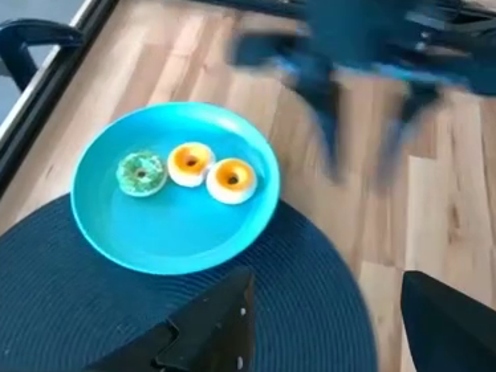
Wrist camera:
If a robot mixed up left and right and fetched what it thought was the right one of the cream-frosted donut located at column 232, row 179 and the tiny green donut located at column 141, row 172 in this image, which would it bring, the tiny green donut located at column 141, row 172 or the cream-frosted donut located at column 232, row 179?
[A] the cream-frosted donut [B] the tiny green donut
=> B
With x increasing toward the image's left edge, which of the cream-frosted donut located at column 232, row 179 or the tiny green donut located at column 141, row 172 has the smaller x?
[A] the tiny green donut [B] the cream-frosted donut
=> B
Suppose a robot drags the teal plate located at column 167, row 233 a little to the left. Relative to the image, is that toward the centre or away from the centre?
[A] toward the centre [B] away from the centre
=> B
